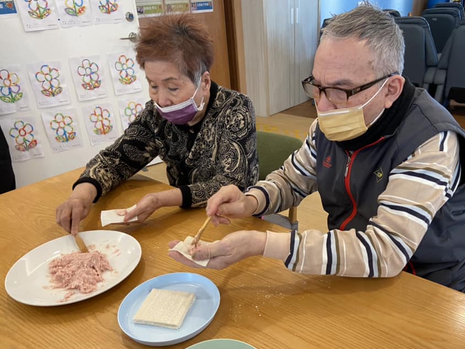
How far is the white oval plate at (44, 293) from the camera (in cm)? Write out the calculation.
Edge pixels: (5, 288), (141, 248)
Physical size ≈ 37.7 cm
Size in the image = √((141 − 5)² + (288 − 248)²) = 142 px
Focal length ≈ 380 px
Distance = focal length × physical size / size in the image = 380 × 37.7 / 142 = 100.9 cm
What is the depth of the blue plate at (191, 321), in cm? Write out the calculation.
Edge pixels: (117, 323), (220, 294)
Physical size ≈ 23.6 cm
Size in the image = √((220 − 117)² + (323 − 294)²) = 107 px
Distance = focal length × physical size / size in the image = 380 × 23.6 / 107 = 83.8 cm
